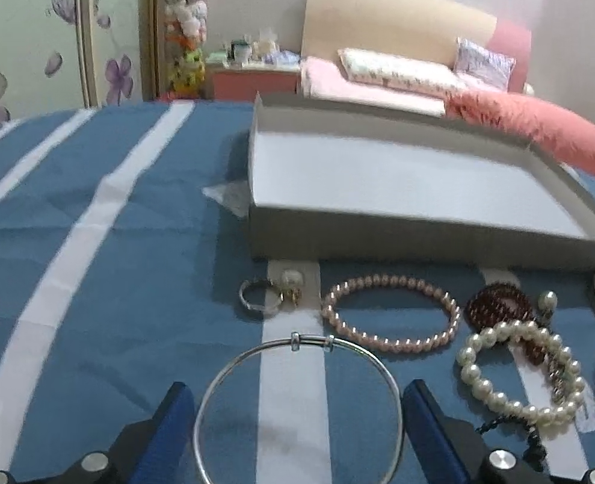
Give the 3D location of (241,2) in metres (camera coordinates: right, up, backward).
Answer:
(-0.320, 1.413, -1.818)

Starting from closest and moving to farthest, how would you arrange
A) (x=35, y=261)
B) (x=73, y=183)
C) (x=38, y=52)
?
(x=35, y=261) < (x=73, y=183) < (x=38, y=52)

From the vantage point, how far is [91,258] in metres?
0.19

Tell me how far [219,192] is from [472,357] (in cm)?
19.0

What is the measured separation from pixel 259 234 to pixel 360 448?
11.2cm

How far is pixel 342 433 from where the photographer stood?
0.13 metres

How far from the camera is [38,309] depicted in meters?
0.16

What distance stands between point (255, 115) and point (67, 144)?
0.649 ft

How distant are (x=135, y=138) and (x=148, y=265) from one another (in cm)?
19.2

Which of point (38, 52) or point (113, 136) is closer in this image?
point (113, 136)

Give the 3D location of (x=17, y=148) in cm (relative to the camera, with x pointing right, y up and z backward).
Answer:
(-30.8, 11.7, -31.6)

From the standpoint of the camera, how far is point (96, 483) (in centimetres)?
5.4

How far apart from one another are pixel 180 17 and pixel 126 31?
326 mm

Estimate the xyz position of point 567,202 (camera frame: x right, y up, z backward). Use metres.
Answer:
(0.283, 0.053, -0.316)

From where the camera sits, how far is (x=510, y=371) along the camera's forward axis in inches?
6.15

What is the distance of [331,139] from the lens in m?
0.34

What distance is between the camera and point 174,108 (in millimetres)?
397

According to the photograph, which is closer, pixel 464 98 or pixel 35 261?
pixel 35 261

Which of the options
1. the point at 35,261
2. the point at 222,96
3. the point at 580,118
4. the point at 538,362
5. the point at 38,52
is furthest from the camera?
the point at 222,96

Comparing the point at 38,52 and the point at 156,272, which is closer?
the point at 156,272

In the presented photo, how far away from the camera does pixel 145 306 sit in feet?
0.55

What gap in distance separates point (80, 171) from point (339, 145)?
230mm

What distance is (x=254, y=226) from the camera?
18.4 cm
